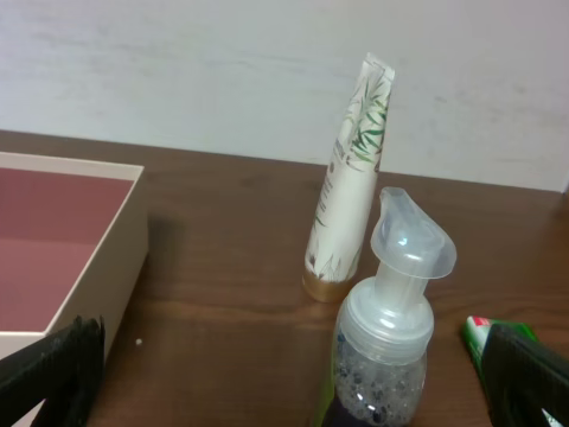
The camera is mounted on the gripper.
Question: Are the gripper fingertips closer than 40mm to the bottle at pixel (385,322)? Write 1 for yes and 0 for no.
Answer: 0

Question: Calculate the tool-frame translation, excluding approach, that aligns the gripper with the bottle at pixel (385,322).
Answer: right 40mm, down 41mm

